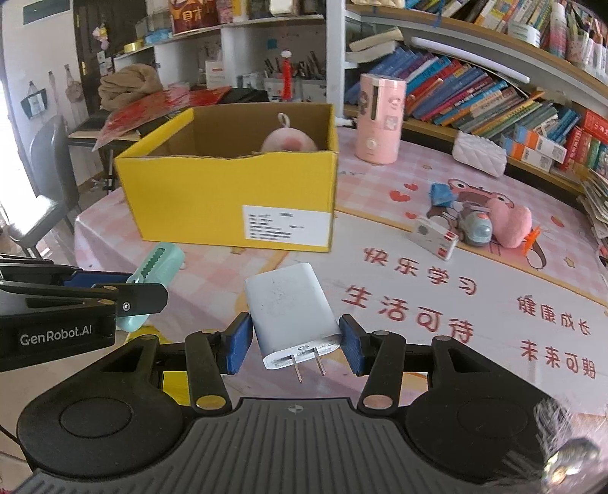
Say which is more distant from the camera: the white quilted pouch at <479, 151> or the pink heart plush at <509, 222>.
white quilted pouch
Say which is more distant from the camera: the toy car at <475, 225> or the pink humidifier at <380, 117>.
pink humidifier
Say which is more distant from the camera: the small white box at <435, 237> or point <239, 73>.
point <239, 73>
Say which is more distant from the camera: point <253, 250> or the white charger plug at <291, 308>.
point <253, 250>
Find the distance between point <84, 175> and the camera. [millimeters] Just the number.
2033
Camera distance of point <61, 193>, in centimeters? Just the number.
103.6
